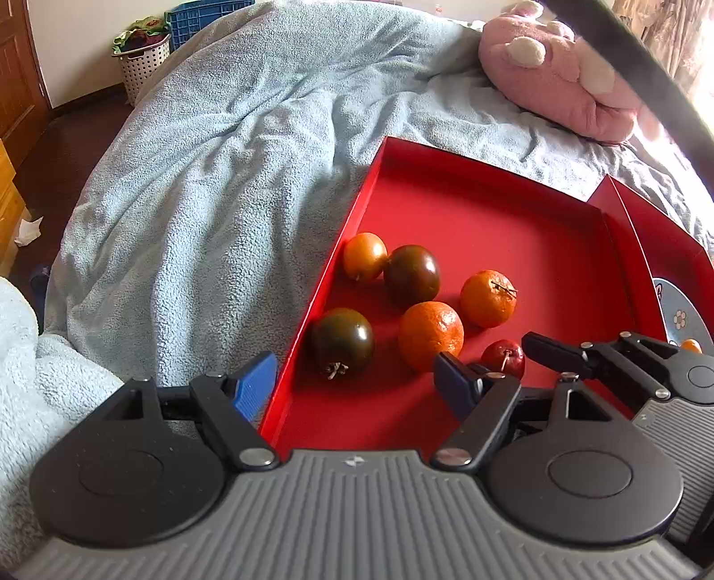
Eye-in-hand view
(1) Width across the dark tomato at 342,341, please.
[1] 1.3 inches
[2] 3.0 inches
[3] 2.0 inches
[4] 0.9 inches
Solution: [1] 1.3 inches
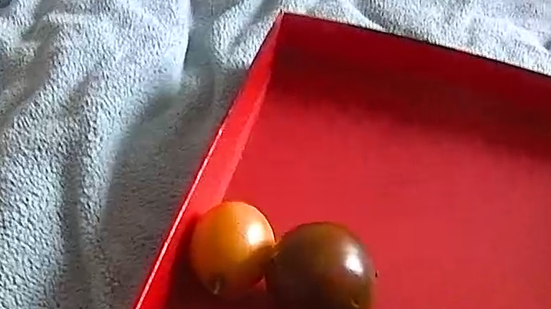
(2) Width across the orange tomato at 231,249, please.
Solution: 1.2 inches.
